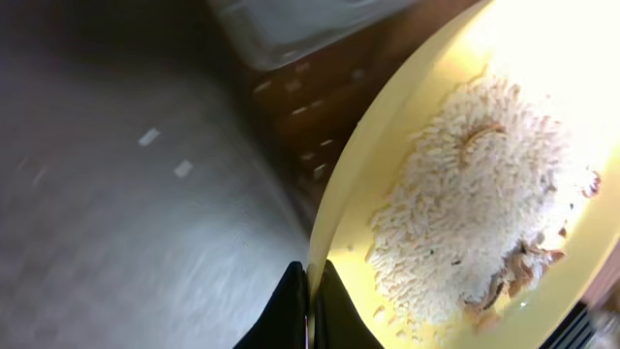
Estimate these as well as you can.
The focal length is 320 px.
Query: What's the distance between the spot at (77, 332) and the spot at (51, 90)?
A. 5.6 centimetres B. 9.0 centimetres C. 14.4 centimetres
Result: C
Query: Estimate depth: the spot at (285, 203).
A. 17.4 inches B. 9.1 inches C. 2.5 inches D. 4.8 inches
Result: B
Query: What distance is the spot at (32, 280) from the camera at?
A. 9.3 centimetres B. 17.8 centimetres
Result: B
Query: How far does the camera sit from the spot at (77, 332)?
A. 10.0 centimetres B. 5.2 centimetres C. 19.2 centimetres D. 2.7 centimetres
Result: C
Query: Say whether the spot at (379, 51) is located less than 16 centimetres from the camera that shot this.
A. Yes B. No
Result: B
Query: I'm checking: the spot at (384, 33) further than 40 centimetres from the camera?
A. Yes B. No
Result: B
